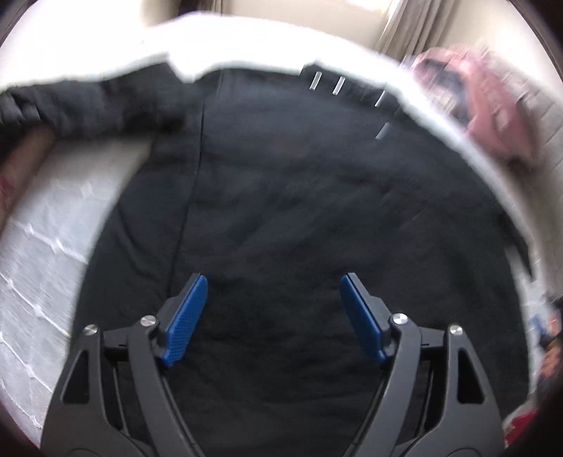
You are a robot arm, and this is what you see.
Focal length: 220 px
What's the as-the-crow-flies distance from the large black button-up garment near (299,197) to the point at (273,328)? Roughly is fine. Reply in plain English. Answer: The actual distance between the large black button-up garment near (299,197) and the point at (273,328) is close to 10 centimetres.
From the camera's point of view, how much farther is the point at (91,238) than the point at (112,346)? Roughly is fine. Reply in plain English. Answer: Depth-wise, the point at (91,238) exceeds the point at (112,346) by 9 centimetres.
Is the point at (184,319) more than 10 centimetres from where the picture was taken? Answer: Nope.
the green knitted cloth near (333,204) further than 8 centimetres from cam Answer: No green knitted cloth in view, so I can't say.
